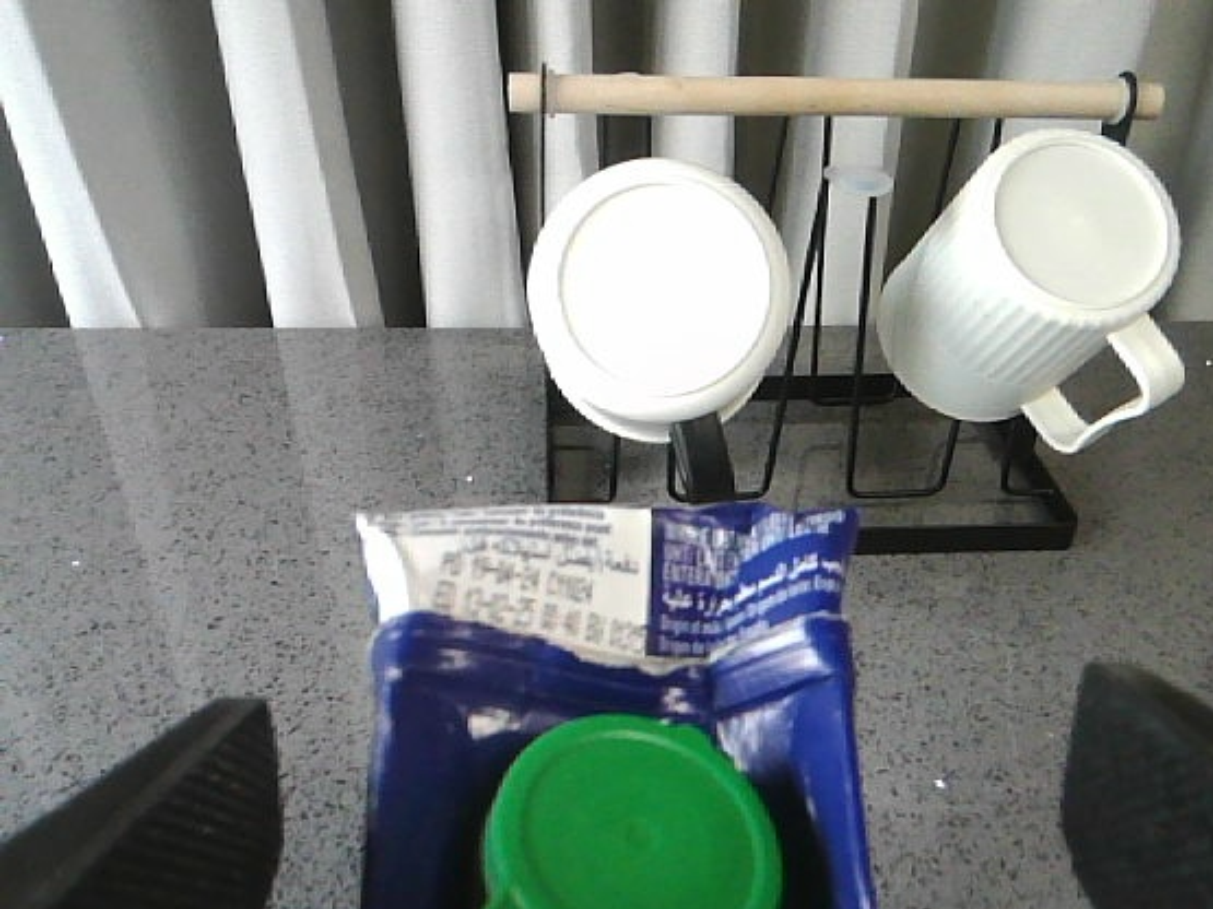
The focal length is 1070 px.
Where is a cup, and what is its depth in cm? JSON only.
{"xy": [1041, 267], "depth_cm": 36.1}
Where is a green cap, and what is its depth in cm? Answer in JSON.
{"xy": [634, 862], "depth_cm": 10.7}
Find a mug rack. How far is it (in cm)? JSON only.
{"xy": [1013, 503], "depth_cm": 47.9}
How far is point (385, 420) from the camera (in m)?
0.524
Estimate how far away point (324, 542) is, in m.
0.447
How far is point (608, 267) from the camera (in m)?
0.347
